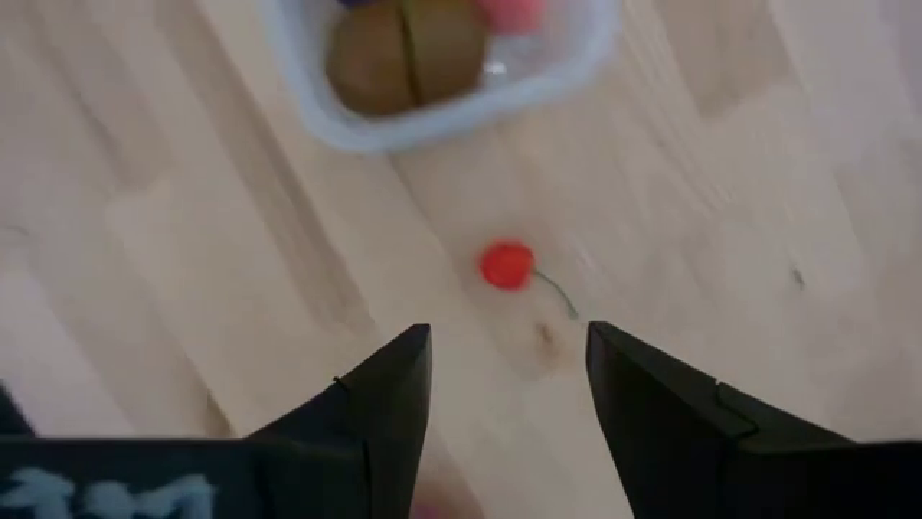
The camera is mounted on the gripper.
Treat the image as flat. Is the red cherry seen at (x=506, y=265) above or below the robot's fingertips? above
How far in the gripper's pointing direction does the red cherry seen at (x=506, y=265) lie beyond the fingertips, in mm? 110 mm
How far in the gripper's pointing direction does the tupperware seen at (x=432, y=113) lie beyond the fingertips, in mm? 83 mm
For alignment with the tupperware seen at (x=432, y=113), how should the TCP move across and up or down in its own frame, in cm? left 2.2 cm, up 4.7 cm
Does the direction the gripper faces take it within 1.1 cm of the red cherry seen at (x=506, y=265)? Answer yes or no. no
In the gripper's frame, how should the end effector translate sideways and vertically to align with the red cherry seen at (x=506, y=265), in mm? right 10 mm, down 23 mm
